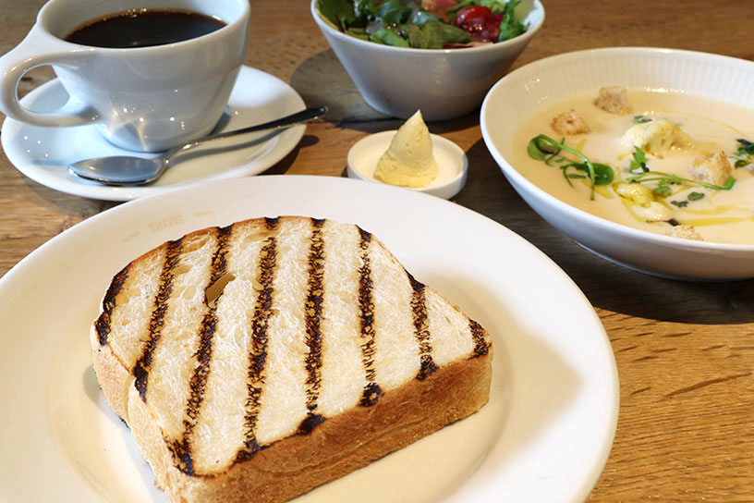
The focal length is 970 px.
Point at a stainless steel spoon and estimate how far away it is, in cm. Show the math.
Location: (163, 162)
Endpoints: (70, 173), (325, 110)
Size in pixels = √((325 - 70)² + (173 - 110)²) = 263 px
Physical size ≈ 11.9 cm
Depth = focal length · physical size / size in pixels = 970 · 11.9 / 263 = 43.9 cm
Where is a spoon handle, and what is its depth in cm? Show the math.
Location: (266, 126)
Endpoints: (177, 148), (325, 109)
Size in pixels = √((325 - 177)² + (148 - 109)²) = 153 px
Physical size ≈ 7.5 cm
Depth = focal length · physical size / size in pixels = 970 · 7.5 / 153 = 47.5 cm
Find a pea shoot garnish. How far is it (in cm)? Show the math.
Location: (665, 177)
Endpoints: (629, 168), (729, 190)
Size in pixels = √((729 - 629)² + (190 - 168)²) = 102 px
Physical size ≈ 4.7 cm
Depth = focal length · physical size / size in pixels = 970 · 4.7 / 102 = 44.7 cm
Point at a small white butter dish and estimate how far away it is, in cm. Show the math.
Location: (440, 152)
Endpoints: (348, 153), (468, 172)
Size in pixels = √((468 - 348)² + (172 - 153)²) = 121 px
Physical size ≈ 5.8 cm
Depth = focal length · physical size / size in pixels = 970 · 5.8 / 121 = 46.5 cm
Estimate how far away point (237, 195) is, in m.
0.412
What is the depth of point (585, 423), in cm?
32.7
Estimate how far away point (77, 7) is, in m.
0.462
